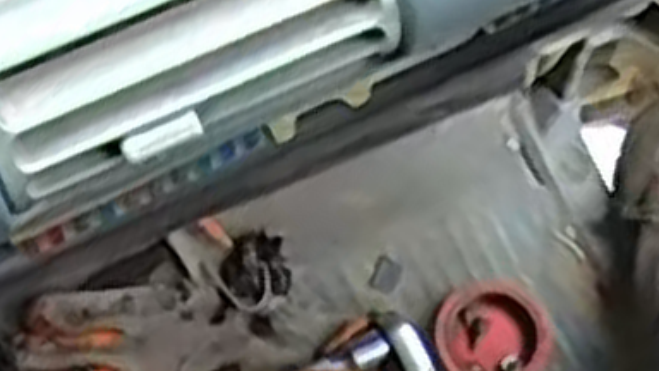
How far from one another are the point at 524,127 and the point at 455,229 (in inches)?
3.60

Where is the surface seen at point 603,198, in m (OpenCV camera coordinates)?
(0.198, 0.010, 1.007)

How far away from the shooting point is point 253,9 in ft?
1.090

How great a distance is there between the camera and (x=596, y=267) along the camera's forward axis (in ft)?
3.255

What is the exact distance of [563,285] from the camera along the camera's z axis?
3.259 feet

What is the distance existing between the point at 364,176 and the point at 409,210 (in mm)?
41

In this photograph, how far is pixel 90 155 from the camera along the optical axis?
32.9 cm

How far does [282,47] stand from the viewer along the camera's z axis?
33.5 cm

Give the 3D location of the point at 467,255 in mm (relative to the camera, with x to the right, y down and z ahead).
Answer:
(98, 50, 984)

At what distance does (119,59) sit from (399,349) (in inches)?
24.57

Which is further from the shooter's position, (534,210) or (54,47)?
(534,210)

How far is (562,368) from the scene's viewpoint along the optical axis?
3.148ft

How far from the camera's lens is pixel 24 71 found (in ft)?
1.040

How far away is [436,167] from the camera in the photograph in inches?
39.05

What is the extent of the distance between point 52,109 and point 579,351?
0.705m

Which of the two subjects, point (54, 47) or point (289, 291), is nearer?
point (54, 47)

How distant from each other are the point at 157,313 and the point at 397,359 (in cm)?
16.7

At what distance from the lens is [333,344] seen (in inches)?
36.46

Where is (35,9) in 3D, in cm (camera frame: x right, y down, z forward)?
(-6.9, -4.1, 31.9)

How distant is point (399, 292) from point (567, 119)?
0.181 m
